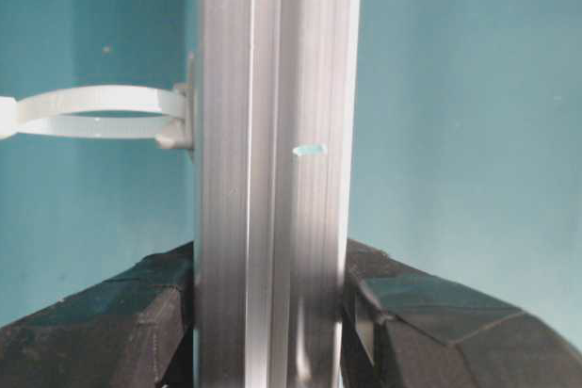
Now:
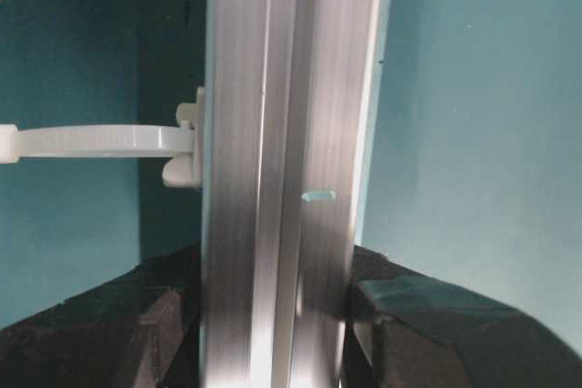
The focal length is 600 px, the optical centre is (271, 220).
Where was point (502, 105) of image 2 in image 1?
[398, 63]
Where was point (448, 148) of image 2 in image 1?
[370, 88]
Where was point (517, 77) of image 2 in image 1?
[405, 48]
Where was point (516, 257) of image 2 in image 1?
[413, 152]
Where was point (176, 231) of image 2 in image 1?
hidden
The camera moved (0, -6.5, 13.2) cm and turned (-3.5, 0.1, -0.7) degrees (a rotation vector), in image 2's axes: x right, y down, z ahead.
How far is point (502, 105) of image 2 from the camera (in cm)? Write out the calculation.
In image 1: (398, 63)
Lens distortion: small
Corrected for the turn = (398, 63) rotated by (3.5, -0.1, 0.7) degrees = (401, 25)
Parallax in x = 401 - 502 = -101 px
Pixels from centre = 401 - 271 = 130 px
Depth = (focal length · move right - pixels from centre · move ahead) / parallax = (600 · 0 - 130 · 13.2) / (-101) = (0 - 1716) / (-101) = -1716 / (-101) = 17.0 cm
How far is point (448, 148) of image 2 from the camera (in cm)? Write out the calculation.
In image 1: (370, 88)
Lens distortion: small
Corrected for the turn = (370, 88) rotated by (3.5, -0.1, 0.7) degrees = (372, 50)
Parallax in y = 50 - 148 = -98 px
Pixels from centre = 50 - 220 = -170 px
Depth = (focal length · move down - pixels from centre · move ahead) / parallax = (600 · (-6.5) - (-170) · 13.2) / (-98) = (-3900 - (-2244)) / (-98) = -1656 / (-98) = 16.9 cm
